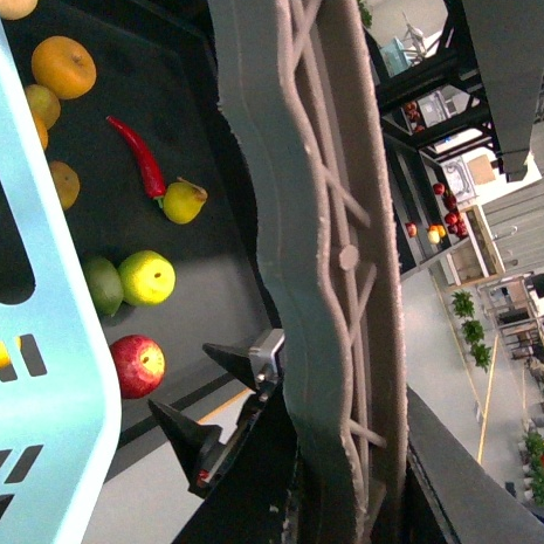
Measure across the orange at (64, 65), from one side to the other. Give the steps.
True size ≈ 7.7 cm
Edge pixels: (49, 88), (80, 44)
Apparent size = √((80 - 49)² + (88 - 44)²) = 54 px
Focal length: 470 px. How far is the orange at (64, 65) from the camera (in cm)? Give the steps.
Depth = focal length × true size / apparent size = 470 × 7.7 / 54 = 67.0 cm
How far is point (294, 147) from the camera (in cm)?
6.2
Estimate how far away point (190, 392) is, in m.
0.71
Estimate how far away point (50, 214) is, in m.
0.21
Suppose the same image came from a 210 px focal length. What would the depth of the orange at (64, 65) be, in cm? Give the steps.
Depth = focal length × true size / apparent size = 210 × 7.7 / 54 = 29.9 cm
